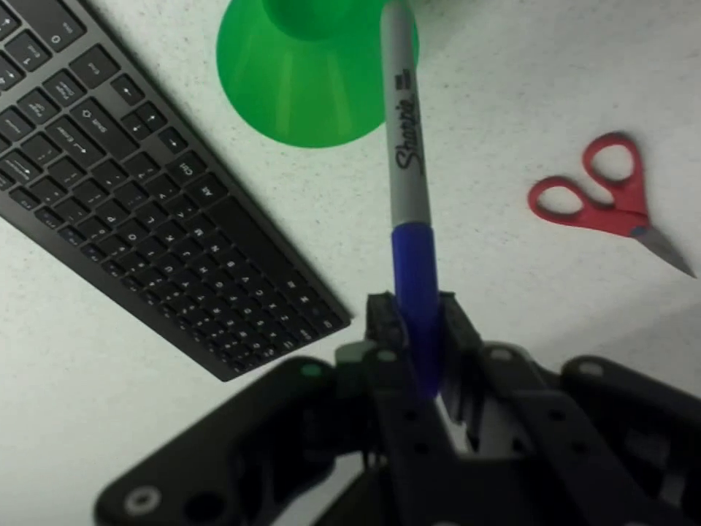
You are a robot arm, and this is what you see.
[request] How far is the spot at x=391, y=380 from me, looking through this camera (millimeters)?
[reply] 118
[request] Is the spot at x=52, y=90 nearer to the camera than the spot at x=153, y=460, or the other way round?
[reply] spot at x=153, y=460
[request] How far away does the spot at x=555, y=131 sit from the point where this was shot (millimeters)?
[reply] 341
